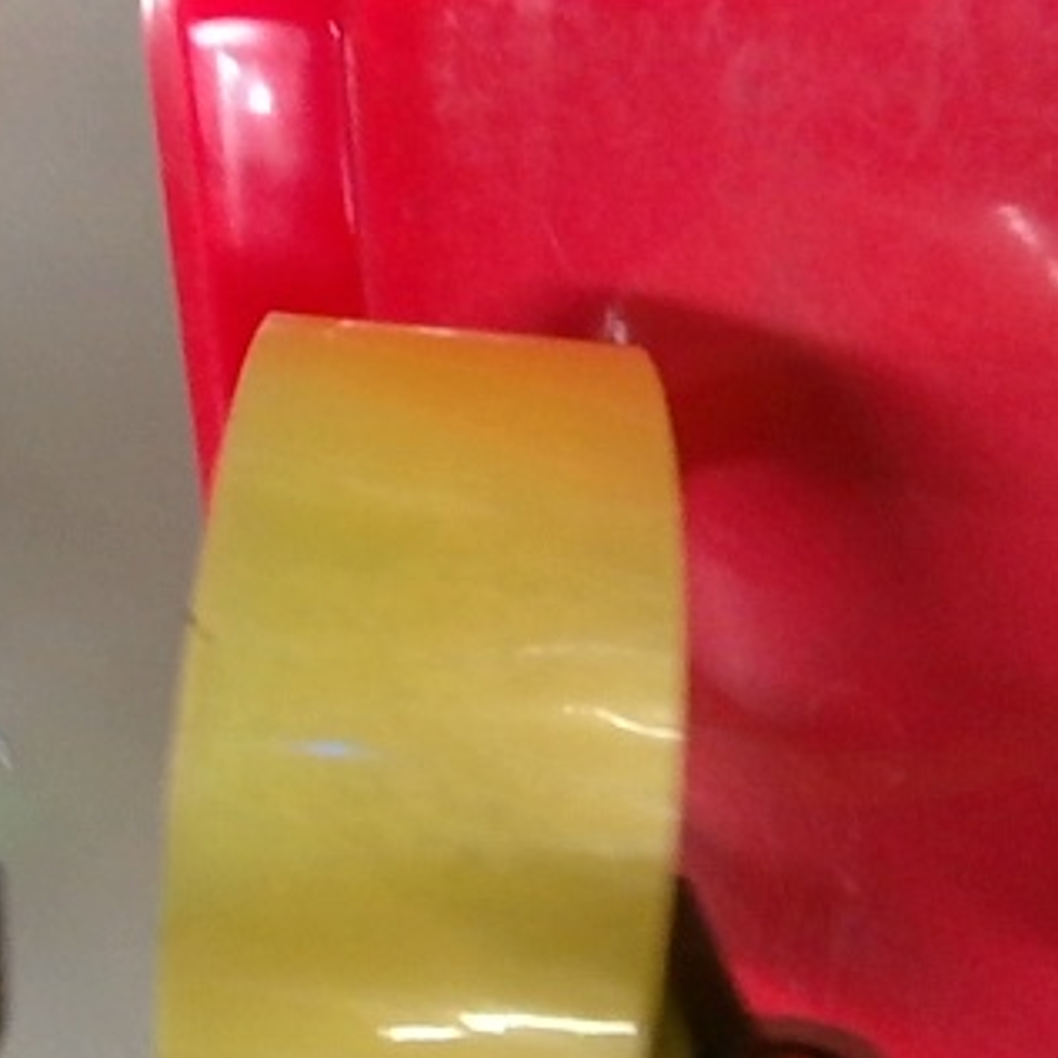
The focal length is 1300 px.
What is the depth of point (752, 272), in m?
0.183
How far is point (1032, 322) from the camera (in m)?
0.155
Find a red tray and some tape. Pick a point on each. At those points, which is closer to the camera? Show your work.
Red tray: pixel (936, 45), depth: about 15.4 cm
Tape: pixel (422, 796), depth: about 12.4 cm
Depths: 12.4 < 15.4
Answer: tape
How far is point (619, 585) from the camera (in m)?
0.129
